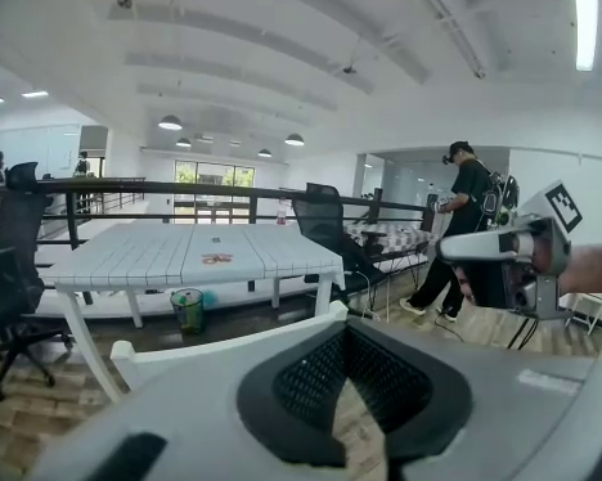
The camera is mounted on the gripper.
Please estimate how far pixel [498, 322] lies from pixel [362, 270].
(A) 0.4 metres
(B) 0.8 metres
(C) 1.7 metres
C
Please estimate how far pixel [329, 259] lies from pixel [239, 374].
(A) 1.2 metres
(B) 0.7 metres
B
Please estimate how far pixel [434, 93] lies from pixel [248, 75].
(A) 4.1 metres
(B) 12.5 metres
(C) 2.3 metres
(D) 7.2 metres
A
